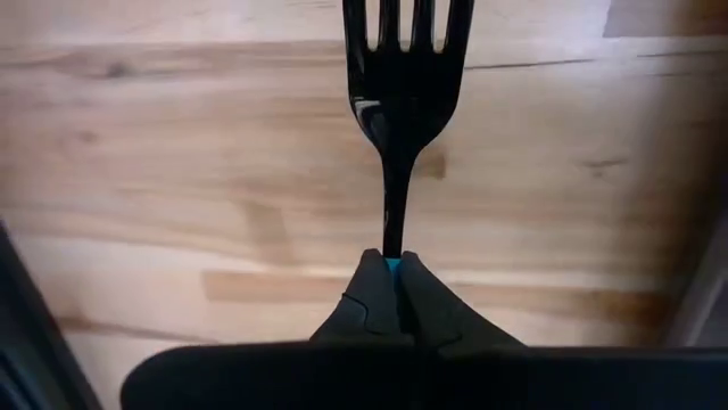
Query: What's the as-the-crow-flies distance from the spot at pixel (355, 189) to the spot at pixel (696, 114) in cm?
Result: Roughly 10.4 cm in a straight line.
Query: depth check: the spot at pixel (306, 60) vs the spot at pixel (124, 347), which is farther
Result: That's the spot at pixel (124, 347).
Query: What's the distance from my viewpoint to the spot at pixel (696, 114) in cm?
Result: Maybe 10.5 cm.
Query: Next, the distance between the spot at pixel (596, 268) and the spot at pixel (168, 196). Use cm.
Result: ~16.0 cm
